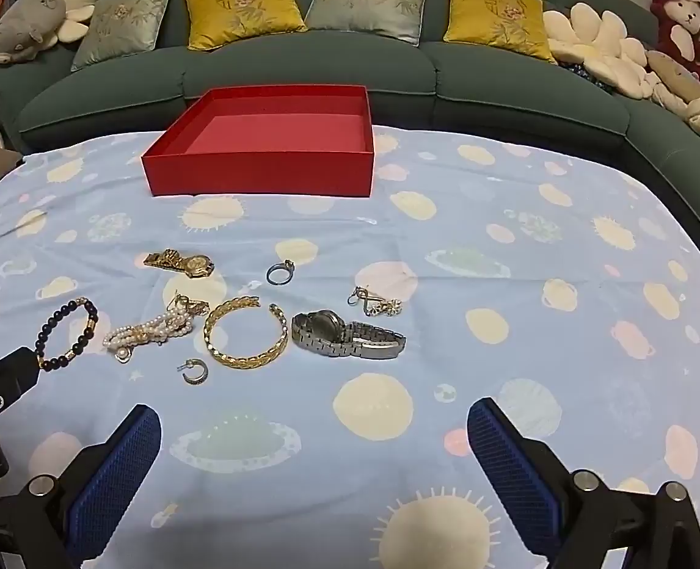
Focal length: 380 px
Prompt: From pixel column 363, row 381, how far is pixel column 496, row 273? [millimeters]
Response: I get 154 mm.

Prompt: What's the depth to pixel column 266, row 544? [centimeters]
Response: Somewhere near 15.4 cm.

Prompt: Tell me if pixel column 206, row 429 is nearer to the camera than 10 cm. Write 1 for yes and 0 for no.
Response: 0

